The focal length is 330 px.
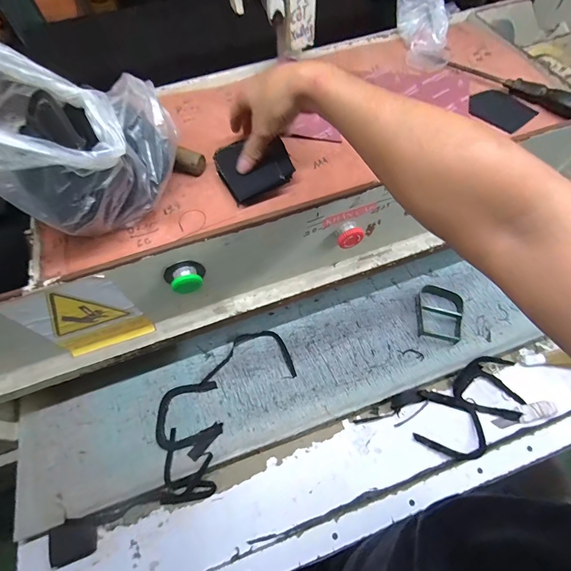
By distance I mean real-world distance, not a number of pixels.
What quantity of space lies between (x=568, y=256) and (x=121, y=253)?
437 mm

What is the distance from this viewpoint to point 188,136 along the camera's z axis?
20.49 inches

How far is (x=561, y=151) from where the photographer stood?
24.37 inches

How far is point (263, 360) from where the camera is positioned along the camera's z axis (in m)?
0.615

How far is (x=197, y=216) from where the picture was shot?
0.444m

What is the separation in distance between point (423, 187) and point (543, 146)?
1.727 ft

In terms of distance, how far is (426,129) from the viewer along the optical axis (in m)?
0.274

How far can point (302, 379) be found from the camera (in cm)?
59.5

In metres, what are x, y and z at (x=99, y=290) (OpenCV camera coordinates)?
(-0.233, 0.007, 0.416)

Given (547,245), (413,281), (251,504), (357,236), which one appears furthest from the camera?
(413,281)

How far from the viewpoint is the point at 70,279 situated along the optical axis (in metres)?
0.386

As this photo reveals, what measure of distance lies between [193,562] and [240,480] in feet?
0.416

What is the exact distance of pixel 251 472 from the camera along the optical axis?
556 millimetres

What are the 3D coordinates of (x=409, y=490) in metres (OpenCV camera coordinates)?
(0.193, 0.318, 0.516)

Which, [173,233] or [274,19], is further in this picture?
[274,19]

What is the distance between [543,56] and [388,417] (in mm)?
731

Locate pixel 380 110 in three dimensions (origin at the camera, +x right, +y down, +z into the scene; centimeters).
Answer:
(8.5, -15.6, 29.5)

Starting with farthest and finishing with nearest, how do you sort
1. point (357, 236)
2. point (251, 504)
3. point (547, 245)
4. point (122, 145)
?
point (251, 504) → point (357, 236) → point (122, 145) → point (547, 245)

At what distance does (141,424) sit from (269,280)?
13.06 inches

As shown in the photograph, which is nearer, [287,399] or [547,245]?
[547,245]

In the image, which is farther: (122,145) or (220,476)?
(220,476)

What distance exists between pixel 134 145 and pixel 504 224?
0.387m

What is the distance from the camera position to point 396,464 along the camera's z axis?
55.2cm
